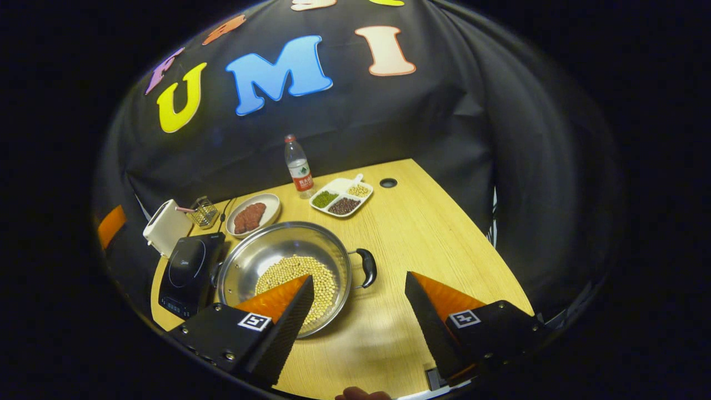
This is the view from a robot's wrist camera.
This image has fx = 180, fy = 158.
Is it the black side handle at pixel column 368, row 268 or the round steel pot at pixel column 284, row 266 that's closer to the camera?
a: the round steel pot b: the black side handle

b

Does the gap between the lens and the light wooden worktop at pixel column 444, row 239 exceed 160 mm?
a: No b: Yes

b

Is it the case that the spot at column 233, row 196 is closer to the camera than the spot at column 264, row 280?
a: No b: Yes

a

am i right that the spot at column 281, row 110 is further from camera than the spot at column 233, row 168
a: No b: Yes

a

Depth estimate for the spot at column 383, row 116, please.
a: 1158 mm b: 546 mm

b

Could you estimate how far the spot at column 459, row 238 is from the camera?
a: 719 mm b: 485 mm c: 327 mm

c

